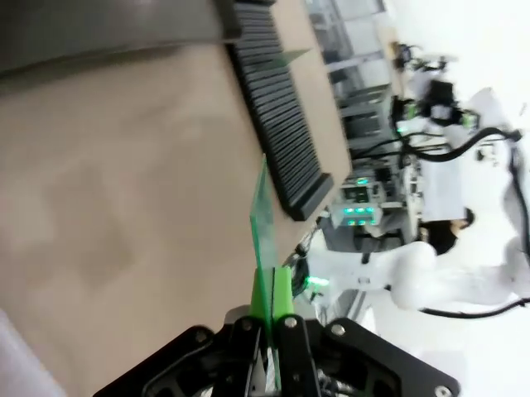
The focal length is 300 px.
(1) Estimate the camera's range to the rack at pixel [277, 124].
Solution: 575 mm
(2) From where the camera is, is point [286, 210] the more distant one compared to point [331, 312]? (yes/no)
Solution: No
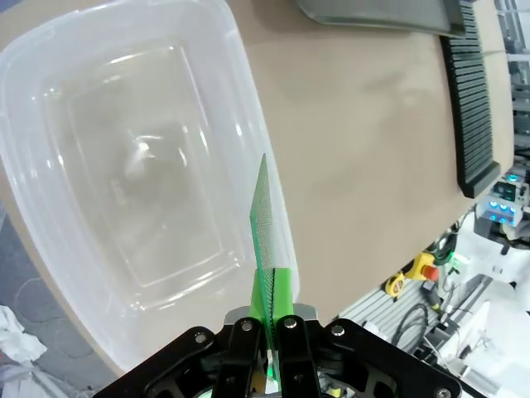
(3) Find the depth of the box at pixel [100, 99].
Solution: 272 mm
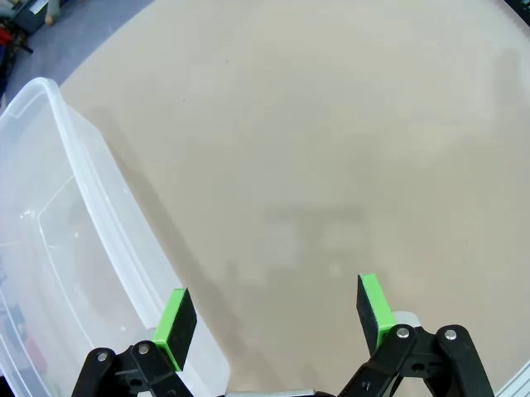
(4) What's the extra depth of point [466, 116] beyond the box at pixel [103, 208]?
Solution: 61 mm
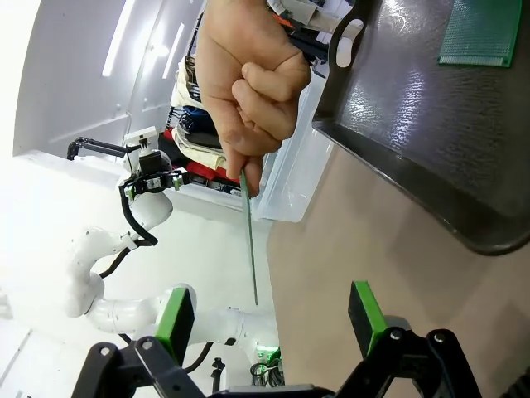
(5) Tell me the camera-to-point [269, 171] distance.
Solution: 726 mm
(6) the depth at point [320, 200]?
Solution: 569 mm
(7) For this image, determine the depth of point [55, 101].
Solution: 1927 mm
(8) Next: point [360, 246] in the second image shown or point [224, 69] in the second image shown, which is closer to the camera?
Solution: Point [224, 69] in the second image shown
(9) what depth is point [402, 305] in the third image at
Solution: 227 mm
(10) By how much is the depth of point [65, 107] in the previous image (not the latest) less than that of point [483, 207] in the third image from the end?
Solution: 2227 mm
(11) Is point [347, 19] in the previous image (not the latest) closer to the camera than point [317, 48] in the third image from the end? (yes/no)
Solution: Yes
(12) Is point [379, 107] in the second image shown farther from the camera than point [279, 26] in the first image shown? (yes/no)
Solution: No
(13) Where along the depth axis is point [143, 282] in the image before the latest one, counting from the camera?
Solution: 164 mm
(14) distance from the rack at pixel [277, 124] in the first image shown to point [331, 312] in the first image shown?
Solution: 834 mm
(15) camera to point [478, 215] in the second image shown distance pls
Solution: 2506 mm
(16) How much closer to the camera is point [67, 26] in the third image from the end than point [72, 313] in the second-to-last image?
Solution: 45 mm
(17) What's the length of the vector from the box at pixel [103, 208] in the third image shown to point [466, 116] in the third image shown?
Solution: 314 mm
